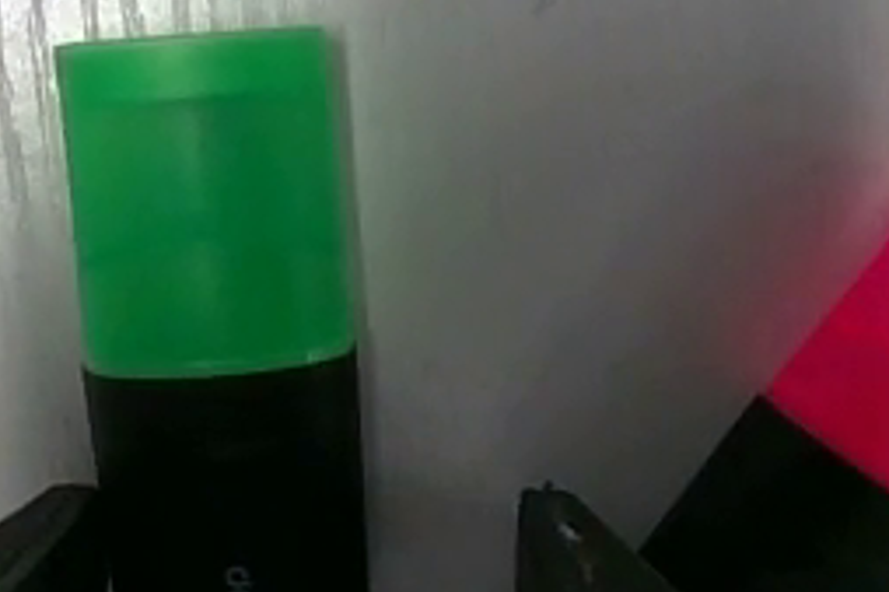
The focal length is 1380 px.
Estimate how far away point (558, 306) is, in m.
0.147
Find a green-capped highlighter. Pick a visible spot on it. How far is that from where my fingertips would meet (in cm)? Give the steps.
Where the fingertips would meet: at (305, 522), depth ≈ 14.9 cm
Green-capped highlighter: at (208, 141), depth ≈ 12.8 cm
Ahead = object depth - fingertip depth = 12.8 - 14.9 = -2.1 cm
Right of the fingertips ≈ -0.8 cm
Down from the fingertips ≈ -3.8 cm
Total distance = √(ahead² + right² + down²) = √((-2.1)² + (-0.8)² + (-3.8)²) = 4.4 cm
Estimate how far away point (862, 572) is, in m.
0.138
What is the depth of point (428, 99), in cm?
14.2
